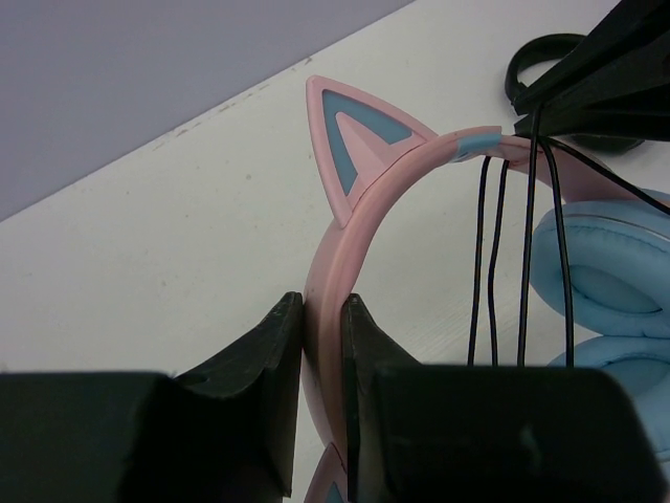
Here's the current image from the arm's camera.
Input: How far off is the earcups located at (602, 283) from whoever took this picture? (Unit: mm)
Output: About 192 millimeters.
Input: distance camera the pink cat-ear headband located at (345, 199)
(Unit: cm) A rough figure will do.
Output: Maybe 13 centimeters.
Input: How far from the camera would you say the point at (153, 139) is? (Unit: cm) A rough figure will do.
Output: It's about 63 centimeters away.
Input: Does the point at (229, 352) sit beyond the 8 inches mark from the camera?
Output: No
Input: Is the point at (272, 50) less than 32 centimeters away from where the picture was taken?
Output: No
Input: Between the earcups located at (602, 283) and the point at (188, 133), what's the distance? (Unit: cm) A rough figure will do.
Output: Roughly 59 centimeters in a straight line.
